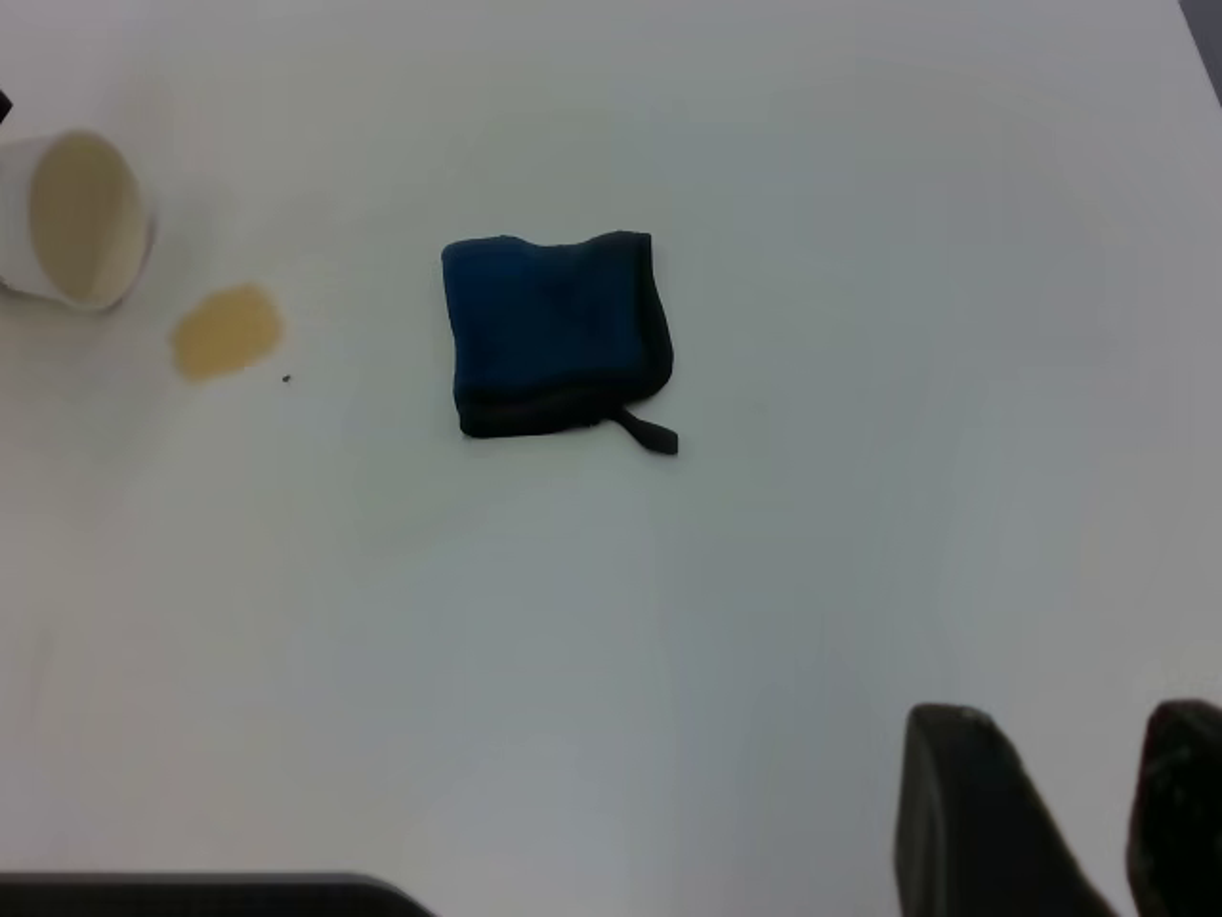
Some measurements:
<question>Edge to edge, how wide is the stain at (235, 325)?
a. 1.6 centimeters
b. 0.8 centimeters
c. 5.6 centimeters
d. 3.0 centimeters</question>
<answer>c. 5.6 centimeters</answer>
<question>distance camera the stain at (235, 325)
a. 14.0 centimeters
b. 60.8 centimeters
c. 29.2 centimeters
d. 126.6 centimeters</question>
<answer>b. 60.8 centimeters</answer>
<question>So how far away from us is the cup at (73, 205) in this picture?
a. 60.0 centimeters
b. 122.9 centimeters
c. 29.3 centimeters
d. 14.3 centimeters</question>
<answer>a. 60.0 centimeters</answer>
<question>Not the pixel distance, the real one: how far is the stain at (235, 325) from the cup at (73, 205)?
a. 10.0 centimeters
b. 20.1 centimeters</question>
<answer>a. 10.0 centimeters</answer>
